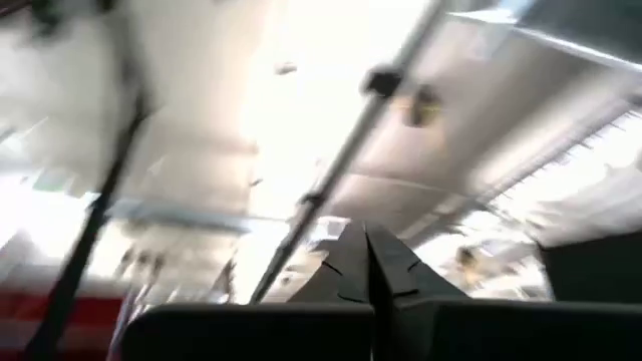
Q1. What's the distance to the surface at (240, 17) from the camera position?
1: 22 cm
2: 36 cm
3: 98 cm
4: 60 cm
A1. 4

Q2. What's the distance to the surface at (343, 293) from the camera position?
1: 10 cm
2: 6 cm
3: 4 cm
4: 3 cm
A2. 2

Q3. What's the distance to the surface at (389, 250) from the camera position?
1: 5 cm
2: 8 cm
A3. 2

